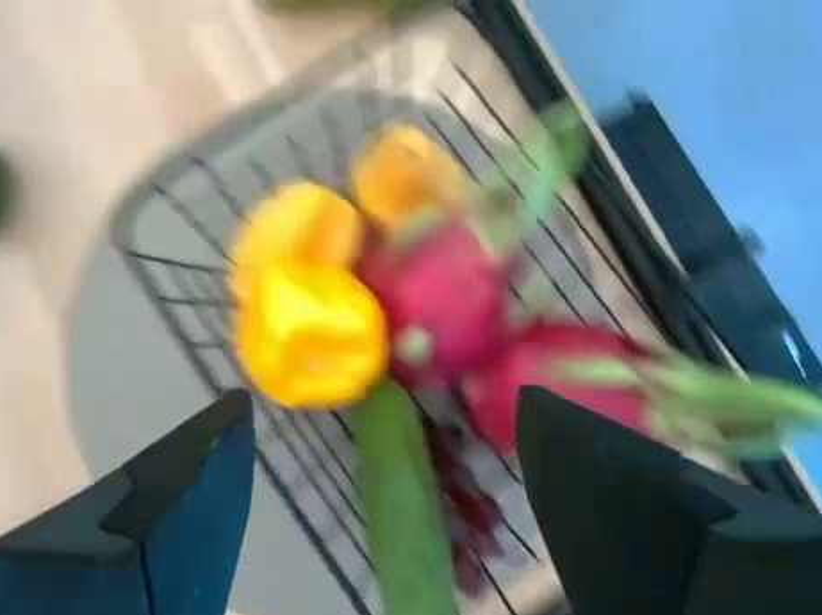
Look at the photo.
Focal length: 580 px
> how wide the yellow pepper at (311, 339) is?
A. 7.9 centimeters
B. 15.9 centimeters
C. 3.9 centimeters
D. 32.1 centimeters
A
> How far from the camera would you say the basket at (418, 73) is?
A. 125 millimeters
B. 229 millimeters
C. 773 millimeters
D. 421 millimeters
D
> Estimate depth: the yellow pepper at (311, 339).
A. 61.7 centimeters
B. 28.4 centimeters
B
